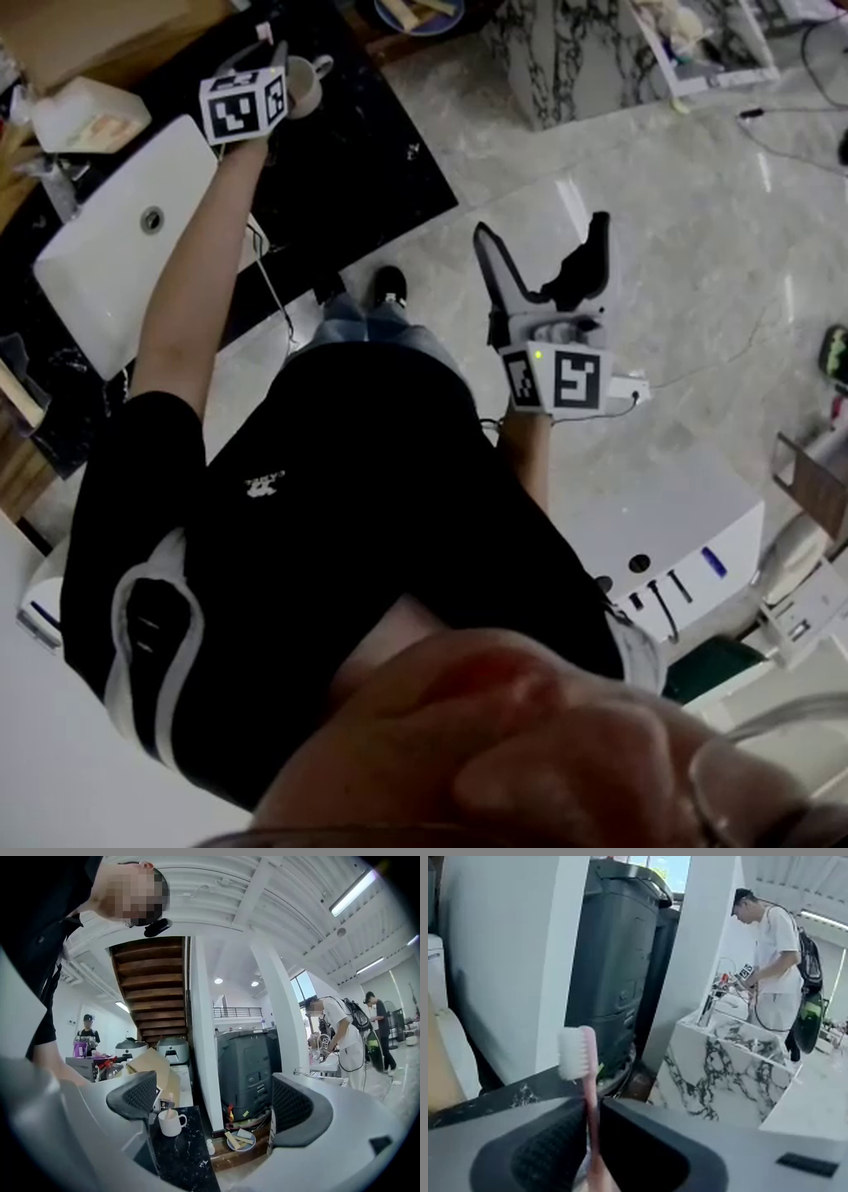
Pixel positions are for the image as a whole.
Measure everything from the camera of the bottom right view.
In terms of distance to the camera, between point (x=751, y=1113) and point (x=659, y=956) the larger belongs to point (x=659, y=956).
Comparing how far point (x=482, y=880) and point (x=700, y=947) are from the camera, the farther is point (x=700, y=947).
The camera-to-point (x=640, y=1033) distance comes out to 145cm.
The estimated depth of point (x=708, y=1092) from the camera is 77cm.
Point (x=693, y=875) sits 94cm from the camera.
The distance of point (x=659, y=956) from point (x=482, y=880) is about 108cm.
